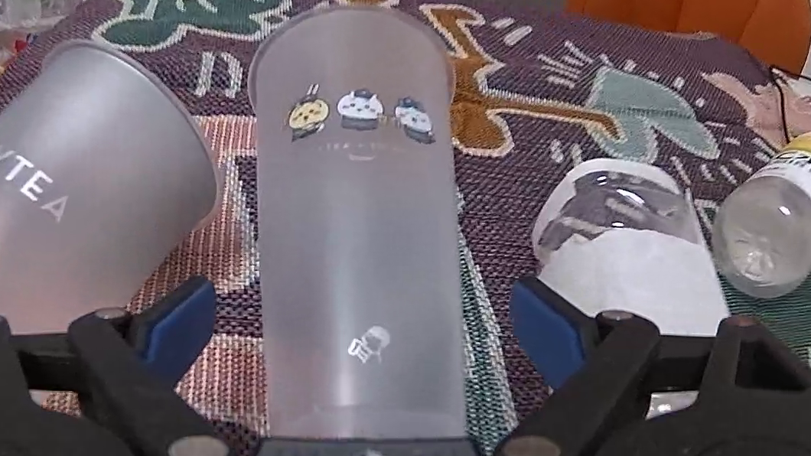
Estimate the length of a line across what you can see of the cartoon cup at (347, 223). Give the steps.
Real span ~ 6.2 cm
Edges: (258, 228), (457, 218)
Apparent span = sqrt((457 - 258)**2 + (228 - 218)**2) = 199 px
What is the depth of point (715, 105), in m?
0.382
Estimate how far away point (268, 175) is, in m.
0.181
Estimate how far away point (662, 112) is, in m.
0.363
